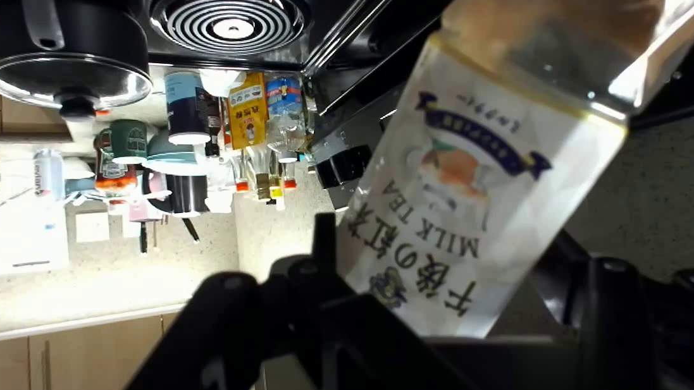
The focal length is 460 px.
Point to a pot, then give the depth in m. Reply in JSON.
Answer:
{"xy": [67, 46], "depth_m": 0.529}

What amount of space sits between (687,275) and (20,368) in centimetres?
177.1

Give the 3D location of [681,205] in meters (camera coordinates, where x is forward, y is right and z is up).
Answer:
(0.451, 0.325, -0.010)

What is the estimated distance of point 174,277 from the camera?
6.254 feet

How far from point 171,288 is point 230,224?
353mm

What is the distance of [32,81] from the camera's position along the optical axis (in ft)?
1.873

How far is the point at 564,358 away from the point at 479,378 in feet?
0.063

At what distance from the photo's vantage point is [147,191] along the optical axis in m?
1.390

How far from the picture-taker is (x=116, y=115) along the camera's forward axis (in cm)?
120.6

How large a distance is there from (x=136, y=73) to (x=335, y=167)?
334 millimetres

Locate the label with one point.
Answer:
(466, 174)

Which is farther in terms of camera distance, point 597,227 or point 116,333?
point 116,333

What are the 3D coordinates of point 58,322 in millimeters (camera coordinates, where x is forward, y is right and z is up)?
(1721, -1066, -473)

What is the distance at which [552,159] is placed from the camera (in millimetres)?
117

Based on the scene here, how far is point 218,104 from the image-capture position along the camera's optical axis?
1.029 m

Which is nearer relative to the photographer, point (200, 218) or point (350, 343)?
point (350, 343)

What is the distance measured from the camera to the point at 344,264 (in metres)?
0.145

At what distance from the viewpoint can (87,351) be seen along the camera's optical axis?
149.9cm

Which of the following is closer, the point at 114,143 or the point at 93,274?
the point at 114,143
